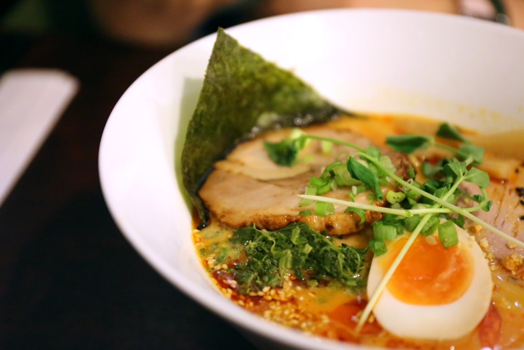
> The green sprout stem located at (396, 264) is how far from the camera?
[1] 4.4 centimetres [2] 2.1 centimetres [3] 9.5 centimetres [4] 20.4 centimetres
[4]
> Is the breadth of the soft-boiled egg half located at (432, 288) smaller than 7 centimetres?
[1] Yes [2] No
[1]
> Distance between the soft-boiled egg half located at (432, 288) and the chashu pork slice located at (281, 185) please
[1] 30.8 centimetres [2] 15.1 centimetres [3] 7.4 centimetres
[3]
